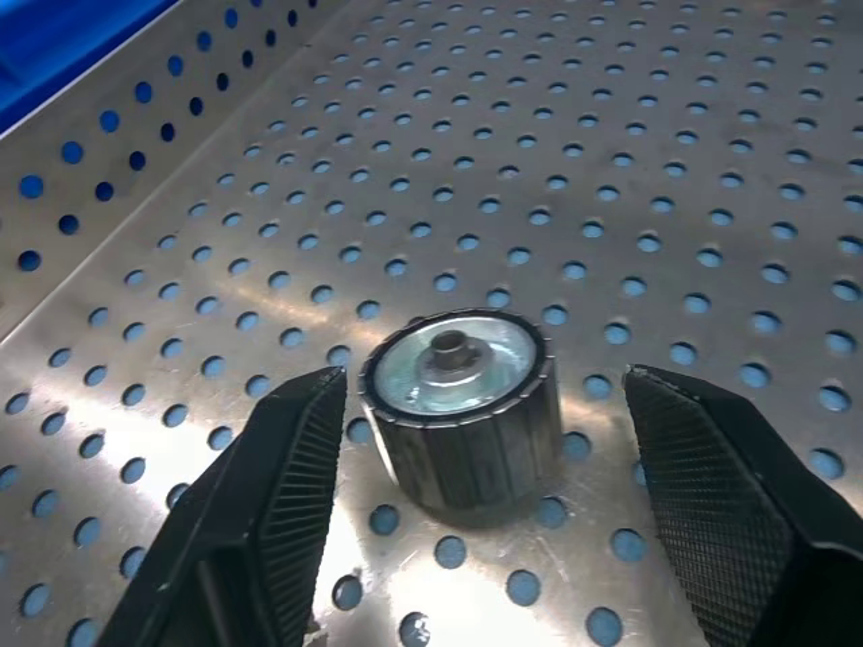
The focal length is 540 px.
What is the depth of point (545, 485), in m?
0.115
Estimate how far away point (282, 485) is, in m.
0.067
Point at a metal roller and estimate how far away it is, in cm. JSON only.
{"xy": [456, 390], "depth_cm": 10.0}
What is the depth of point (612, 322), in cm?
13.8
